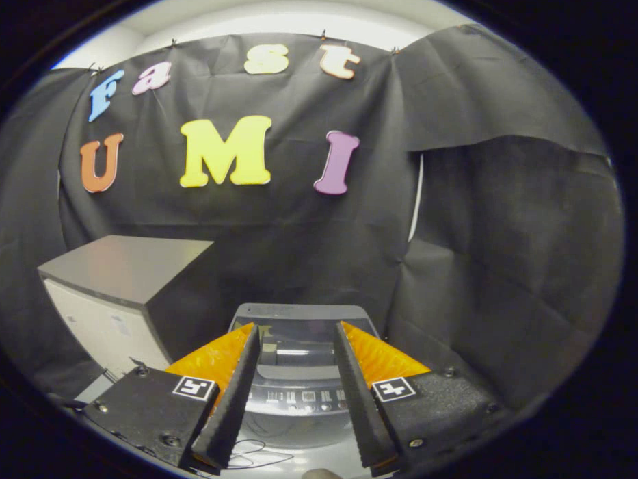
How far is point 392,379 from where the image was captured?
2.76 inches

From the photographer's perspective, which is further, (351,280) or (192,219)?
(351,280)

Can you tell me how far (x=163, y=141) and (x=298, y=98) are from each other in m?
0.568

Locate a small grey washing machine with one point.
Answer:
(299, 402)

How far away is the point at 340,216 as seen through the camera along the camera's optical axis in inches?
34.17

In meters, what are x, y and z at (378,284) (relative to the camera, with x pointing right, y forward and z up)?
(0.260, 0.915, -0.221)

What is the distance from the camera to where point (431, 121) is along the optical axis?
2.025 feet

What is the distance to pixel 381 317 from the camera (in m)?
0.920

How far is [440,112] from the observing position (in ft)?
1.845

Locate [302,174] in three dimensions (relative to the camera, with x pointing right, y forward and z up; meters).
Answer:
(-0.058, 0.784, 0.278)

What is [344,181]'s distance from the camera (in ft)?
2.721

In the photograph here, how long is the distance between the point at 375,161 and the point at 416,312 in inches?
28.00

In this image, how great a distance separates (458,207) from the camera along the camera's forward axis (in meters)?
0.628

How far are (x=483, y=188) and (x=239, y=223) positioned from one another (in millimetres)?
863

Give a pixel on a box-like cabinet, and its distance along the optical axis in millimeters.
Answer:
(122, 285), 227 millimeters

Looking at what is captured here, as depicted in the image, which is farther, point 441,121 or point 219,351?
point 441,121

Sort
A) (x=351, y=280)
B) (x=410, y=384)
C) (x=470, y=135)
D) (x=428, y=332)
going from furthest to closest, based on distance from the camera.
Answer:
(x=351, y=280) > (x=428, y=332) > (x=470, y=135) > (x=410, y=384)

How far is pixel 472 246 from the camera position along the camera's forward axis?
57.5cm

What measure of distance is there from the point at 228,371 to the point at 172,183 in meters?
0.861

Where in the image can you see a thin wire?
(251, 458)
